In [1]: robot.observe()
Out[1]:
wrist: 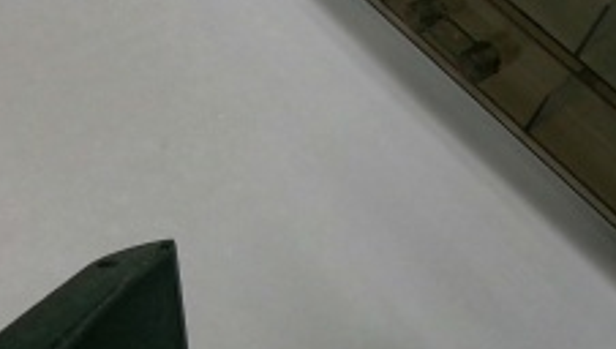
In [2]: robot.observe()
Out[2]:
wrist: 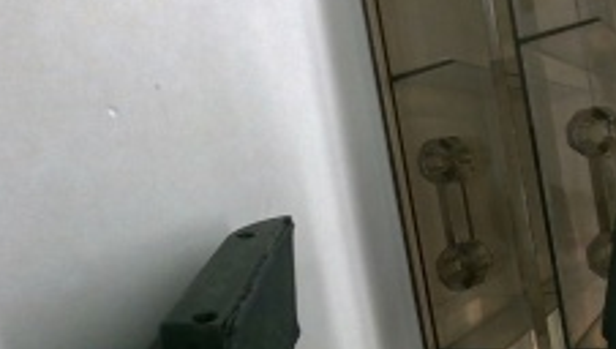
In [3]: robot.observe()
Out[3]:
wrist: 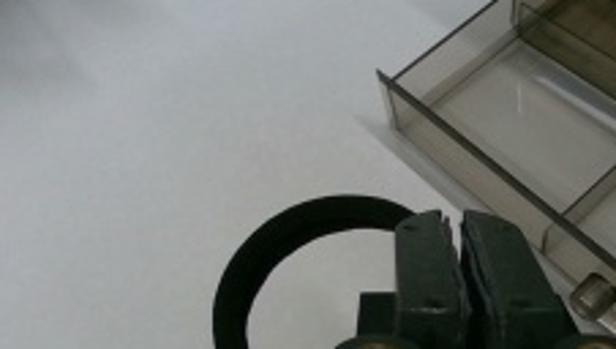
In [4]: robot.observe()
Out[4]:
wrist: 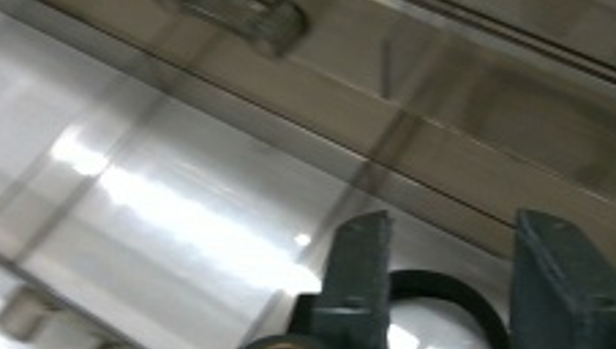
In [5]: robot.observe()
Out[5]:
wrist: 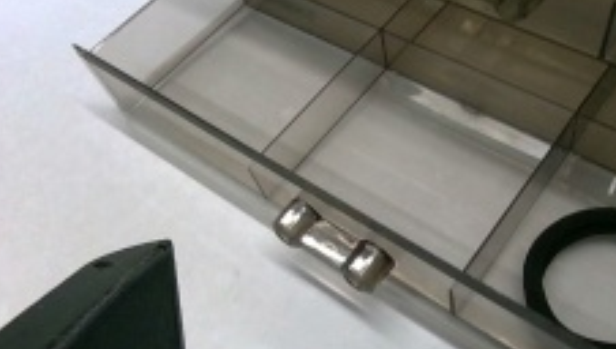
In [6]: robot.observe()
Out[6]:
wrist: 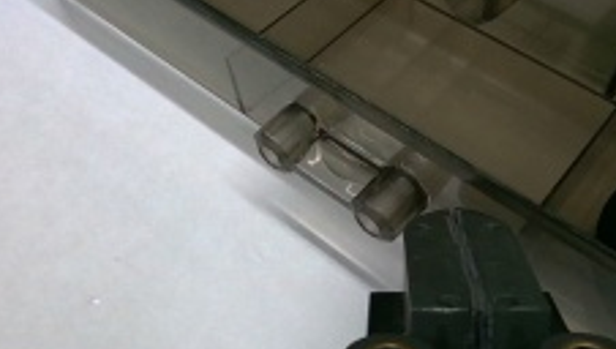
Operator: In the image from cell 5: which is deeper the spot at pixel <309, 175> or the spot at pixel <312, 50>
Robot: My answer is the spot at pixel <312, 50>.
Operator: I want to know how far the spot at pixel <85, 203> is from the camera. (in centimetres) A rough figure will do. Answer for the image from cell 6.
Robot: Around 14 centimetres.
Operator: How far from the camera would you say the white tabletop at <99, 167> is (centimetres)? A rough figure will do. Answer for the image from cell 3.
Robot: Approximately 25 centimetres.
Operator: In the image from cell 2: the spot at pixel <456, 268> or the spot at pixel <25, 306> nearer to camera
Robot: The spot at pixel <25, 306> is nearer the lens.
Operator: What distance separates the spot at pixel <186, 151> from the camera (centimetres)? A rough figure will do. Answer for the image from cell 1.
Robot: Looks like 18 centimetres.
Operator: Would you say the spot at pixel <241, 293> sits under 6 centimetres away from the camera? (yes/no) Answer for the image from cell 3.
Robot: no
